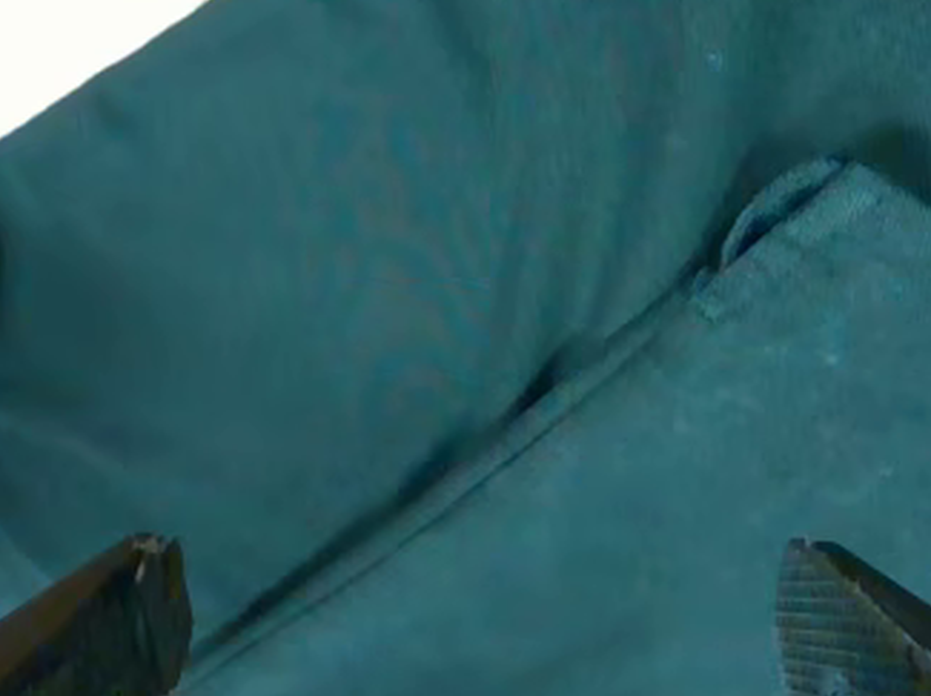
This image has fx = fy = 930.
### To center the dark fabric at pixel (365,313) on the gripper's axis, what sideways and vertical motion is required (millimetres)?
35 millimetres to the left, 62 millimetres down.

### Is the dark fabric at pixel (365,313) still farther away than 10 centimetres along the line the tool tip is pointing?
Yes.

